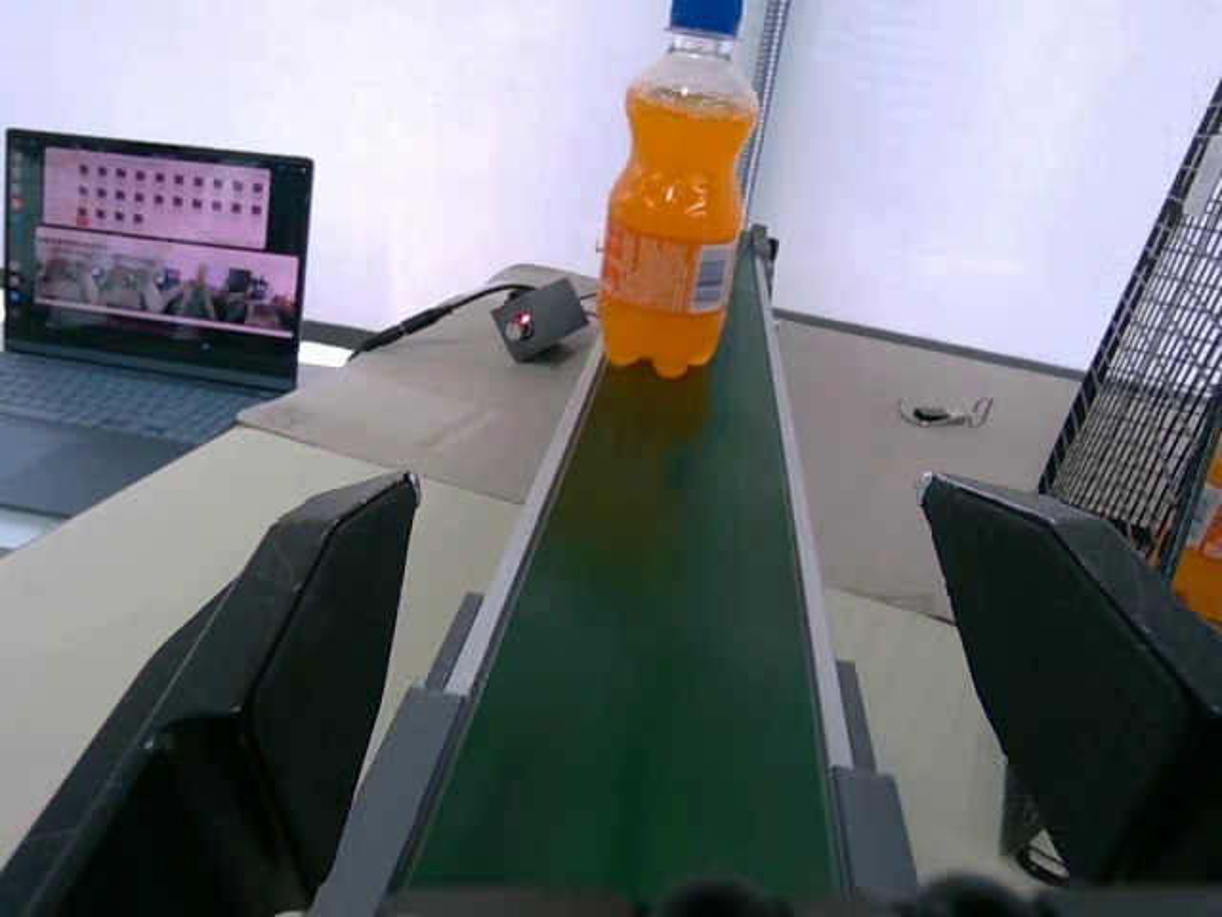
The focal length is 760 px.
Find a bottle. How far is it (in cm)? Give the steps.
Position in the image: (673, 213)
Opposite edges: (611, 191), (741, 213)
Size in the image = sqrt((741 - 611)^2 + (213 - 191)^2) = 132 px
Physical size: about 5.7 cm
Depth = focal length * physical size / size in the image = 760 * 5.7 / 132 = 32.8 cm
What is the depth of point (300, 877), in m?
0.067
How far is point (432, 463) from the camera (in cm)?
41.5
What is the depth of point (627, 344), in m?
0.346
